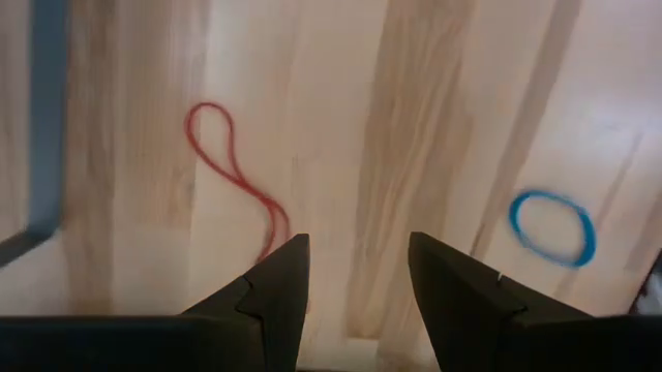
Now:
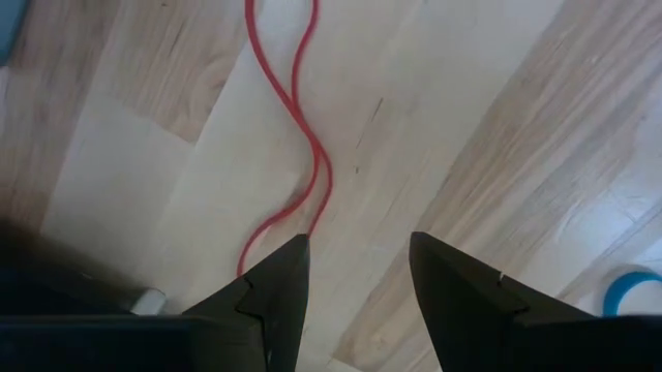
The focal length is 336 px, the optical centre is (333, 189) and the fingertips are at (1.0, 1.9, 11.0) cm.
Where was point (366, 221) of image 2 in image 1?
[321, 235]
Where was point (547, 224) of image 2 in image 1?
[444, 185]
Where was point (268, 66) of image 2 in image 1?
[215, 165]
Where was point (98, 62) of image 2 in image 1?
[113, 203]
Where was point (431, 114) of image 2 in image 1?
[330, 154]
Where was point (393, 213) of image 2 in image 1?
[336, 223]
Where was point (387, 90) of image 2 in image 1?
[295, 151]
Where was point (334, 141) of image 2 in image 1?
[276, 193]
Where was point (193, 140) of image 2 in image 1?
[188, 226]
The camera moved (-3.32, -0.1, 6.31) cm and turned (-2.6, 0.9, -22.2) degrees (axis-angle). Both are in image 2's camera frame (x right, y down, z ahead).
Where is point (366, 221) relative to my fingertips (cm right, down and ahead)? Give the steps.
Match in image 1: (321, 235)
Lens distortion: small
Corrected for the turn = (321, 235) rotated by (2.6, -0.9, 22.2) degrees = (302, 211)
Shift in x = 302 − 366 = -64 px
Pixels from centre = 302 − 333 = -31 px
Depth = (focal length × move right − pixels from centre × move ahead) / shift = (336 × (-3.32) − (-31) × 6.31) / (-64) = (-1115.52 − (-195.61)) / (-64) = -919.91 / (-64) = 14.4 cm
Right of the camera = (x − centre x) × depth / focal length = (366 − 333) × 14.4 / 336 = 1.4 cm
Down from the camera = (y − centre y) × depth / focal length = (221 − 189) × 14.4 / 336 = 1.4 cm
Offset = (right, down, depth) − fingertips = (1.4, 1.4, 14.4) − (1.0, 1.9, 11.0) = (0.4, -0.5, 3.4) cm
Is that point where the fingertips would close? no
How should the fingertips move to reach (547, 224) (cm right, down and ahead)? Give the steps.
Match in image 1: (444, 185)
Lens distortion: small
Corrected for the turn = (444, 185) rotated by (2.6, -0.9, 22.2) degrees = (434, 211)
Shift in x = 434 − 547 = -113 px
Pixels from centre = 434 − 333 = 101 px
Depth = (focal length × move right − pixels from centre × move ahead) / shift = (336 × (-3.32) − 101 × 6.31) / (-113) = (-1115.52 − 637.31) / (-113) = -1752.83 / (-113) = 15.5 cm
Right of the camera ≈ 10.0 cm
Down from the camera ≈ 1.7 cm
Offset = (right, down, depth) − fingertips = (10.0, 1.7, 15.5) − (1.0, 1.9, 11.0) = (9.0, -0.2, 4.5) cm
Is that point where the fingertips would close? no
